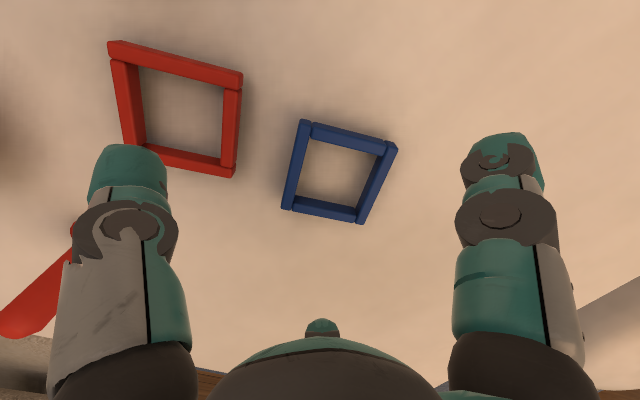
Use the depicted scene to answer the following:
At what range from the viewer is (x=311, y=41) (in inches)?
6.27

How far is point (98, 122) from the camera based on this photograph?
184 mm

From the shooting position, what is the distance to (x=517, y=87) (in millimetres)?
177

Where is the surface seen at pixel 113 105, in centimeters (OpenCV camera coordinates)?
(-14.3, -6.6, 17.8)

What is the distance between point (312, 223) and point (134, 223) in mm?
178

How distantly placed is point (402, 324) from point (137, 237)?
35.3 centimetres

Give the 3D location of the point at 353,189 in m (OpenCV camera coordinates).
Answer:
(0.029, -0.009, 0.221)

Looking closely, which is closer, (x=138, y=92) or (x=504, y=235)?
(x=504, y=235)

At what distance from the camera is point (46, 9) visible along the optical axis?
0.484ft

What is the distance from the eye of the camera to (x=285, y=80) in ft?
0.562

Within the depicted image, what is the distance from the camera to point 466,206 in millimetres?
78

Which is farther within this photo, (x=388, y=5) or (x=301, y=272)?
(x=301, y=272)

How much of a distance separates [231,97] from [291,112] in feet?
0.141

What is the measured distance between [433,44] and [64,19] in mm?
222

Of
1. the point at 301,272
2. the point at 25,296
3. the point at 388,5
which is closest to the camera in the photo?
the point at 388,5

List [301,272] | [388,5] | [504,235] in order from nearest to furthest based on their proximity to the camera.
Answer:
[504,235]
[388,5]
[301,272]

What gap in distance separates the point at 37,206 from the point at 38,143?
67mm

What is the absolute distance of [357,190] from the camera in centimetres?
22.1

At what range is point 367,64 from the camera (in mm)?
167

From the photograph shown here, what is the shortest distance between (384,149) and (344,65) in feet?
0.200

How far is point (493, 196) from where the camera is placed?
7.5cm

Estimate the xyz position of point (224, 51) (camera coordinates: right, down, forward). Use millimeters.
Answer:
(-60, -93, 161)

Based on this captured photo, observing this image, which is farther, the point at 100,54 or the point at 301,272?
the point at 301,272
